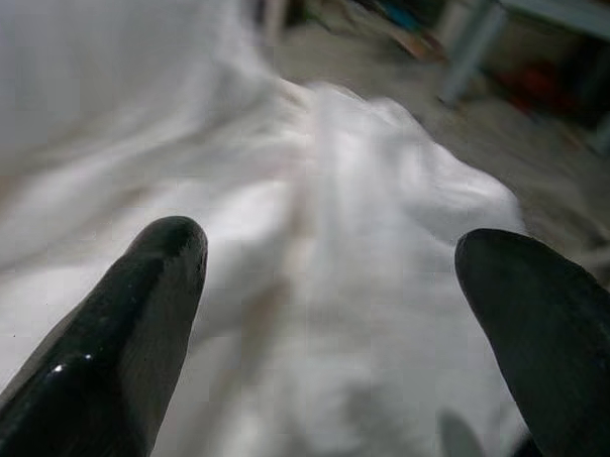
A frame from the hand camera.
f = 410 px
sensor-to-white cloth at pixel (326,284) distance	15.1 cm
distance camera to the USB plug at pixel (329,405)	not in the image
Distance (point (143,101), point (420,262))	12.5 cm
